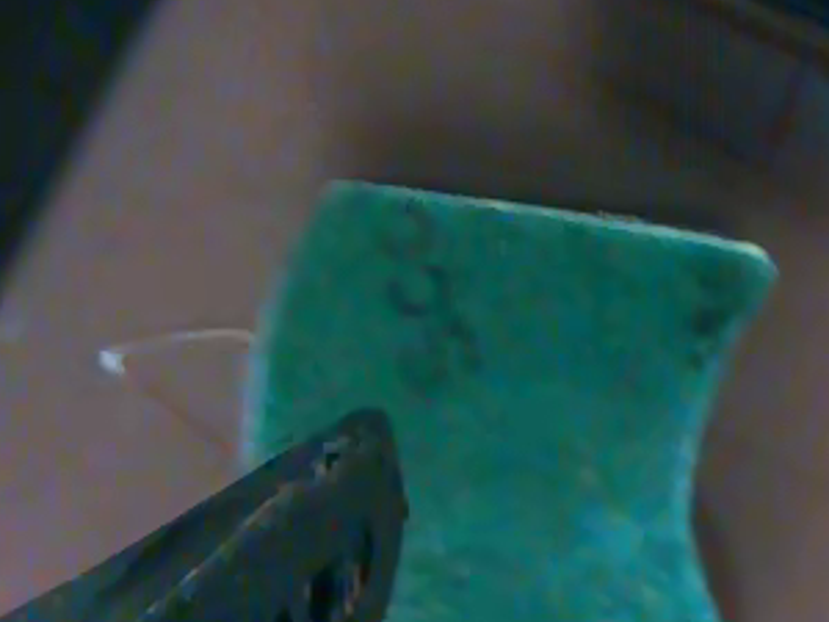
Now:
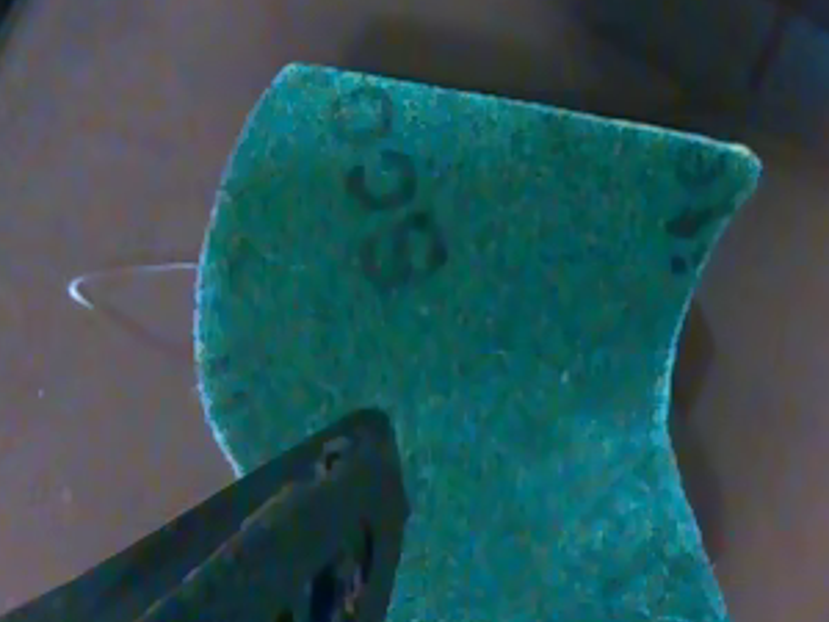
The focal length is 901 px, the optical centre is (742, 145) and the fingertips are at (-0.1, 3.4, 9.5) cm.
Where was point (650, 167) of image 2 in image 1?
[670, 271]
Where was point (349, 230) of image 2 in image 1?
[390, 338]
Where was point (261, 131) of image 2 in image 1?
[310, 245]
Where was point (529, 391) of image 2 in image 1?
[555, 487]
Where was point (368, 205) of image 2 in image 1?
[408, 314]
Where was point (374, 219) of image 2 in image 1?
[413, 327]
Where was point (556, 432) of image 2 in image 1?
[581, 527]
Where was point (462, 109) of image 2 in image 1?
[495, 222]
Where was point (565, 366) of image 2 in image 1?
[588, 463]
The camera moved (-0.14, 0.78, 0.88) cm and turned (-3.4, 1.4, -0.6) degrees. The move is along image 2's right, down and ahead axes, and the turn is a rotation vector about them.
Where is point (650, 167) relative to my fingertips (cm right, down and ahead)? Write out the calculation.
Same point in image 1: (670, 271)
Lens distortion: small
With the camera's turn undone = (670, 271) rotated by (3.4, -1.4, 0.6) degrees = (647, 216)
Shift in y = 216 - 167 = 49 px
Pixels from centre = 216 - 145 = 71 px
Depth = (focal length * move down - pixels from centre * move ahead) / shift = (901 * 0.78 - 71 * 0.88) / 49 = (702.78 - 62.48) / 49 = 640.3 / 49 = 13.1 cm
Right of the camera = (x - centre x) * depth / focal length = (650 - 742) * 13.1 / 901 = -1.3 cm
Down from the camera = (y - centre y) * depth / focal length = (167 - 145) * 13.1 / 901 = 0.3 cm
From the fingertips = (right, down, depth) - fingertips = (-1.3, 0.3, 13.1) - (-0.1, 3.4, 9.5) = (-1.2, -3.1, 3.6) cm
Would the fingertips close on that exact spot? no
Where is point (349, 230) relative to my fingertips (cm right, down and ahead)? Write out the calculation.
Same point in image 1: (390, 338)
Lens distortion: small
With the camera's turn undone = (390, 338) rotated by (3.4, -1.4, 0.6) degrees = (367, 281)
Shift in y = 281 - 230 = 51 px
Pixels from centre = 281 - 145 = 136 px
Depth = (focal length * move down - pixels from centre * move ahead) / shift = (901 * 0.78 - 136 * 0.88) / 51 = (702.78 - 119.68) / 51 = 583.1 / 51 = 11.4 cm
Right of the camera = (x - centre x) * depth / focal length = (349 - 742) * 11.4 / 901 = -5.0 cm
Down from the camera = (y - centre y) * depth / focal length = (230 - 145) * 11.4 / 901 = 1.1 cm
From the fingertips = (right, down, depth) - fingertips = (-5.0, 1.1, 11.4) - (-0.1, 3.4, 9.5) = (-4.9, -2.3, 1.9) cm
Would the fingertips close on that exact spot? no
